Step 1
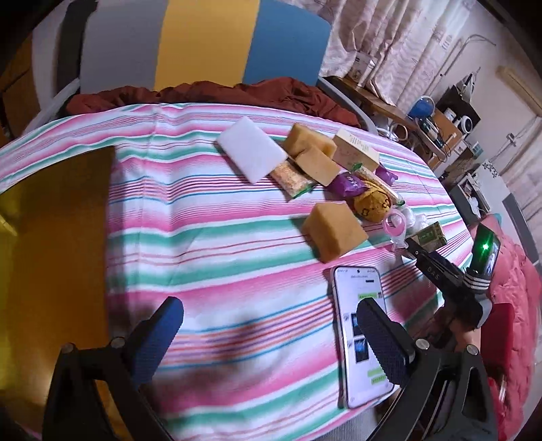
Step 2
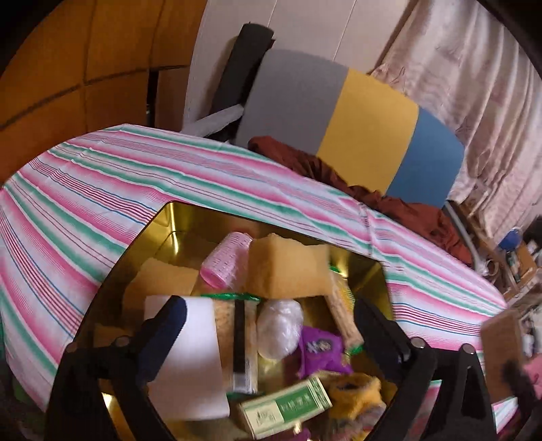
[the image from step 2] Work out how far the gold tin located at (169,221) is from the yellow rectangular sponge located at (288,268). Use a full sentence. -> The gold tin located at (169,221) and the yellow rectangular sponge located at (288,268) sit about 15.7 centimetres from each other.
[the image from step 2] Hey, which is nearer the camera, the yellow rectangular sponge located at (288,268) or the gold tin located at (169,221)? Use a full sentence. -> When the yellow rectangular sponge located at (288,268) and the gold tin located at (169,221) are compared by distance to the camera, the closer is the yellow rectangular sponge.
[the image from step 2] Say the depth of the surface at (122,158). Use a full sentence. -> From the lens, the surface at (122,158) is about 33.7 centimetres away.
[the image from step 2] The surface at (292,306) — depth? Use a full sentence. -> The surface at (292,306) sits 19.0 centimetres from the camera.
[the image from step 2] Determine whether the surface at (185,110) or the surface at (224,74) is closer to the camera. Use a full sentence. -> In the comparison between the surface at (185,110) and the surface at (224,74), the closer to the camera is the surface at (224,74).
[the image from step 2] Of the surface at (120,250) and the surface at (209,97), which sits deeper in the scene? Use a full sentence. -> Of the pair the surface at (120,250) and the surface at (209,97), the one farther out is the surface at (209,97).
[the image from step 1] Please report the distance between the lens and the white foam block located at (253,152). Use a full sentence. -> The depth of the white foam block located at (253,152) is 25.4 centimetres.
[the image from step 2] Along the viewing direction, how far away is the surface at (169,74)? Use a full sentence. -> The surface at (169,74) appears at a camera distance of 75.7 centimetres.
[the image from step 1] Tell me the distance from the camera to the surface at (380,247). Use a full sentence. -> The surface at (380,247) appears at a camera distance of 27.9 centimetres.
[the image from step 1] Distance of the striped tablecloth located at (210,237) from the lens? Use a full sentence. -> The image puts the striped tablecloth located at (210,237) at a depth of 20.7 centimetres.
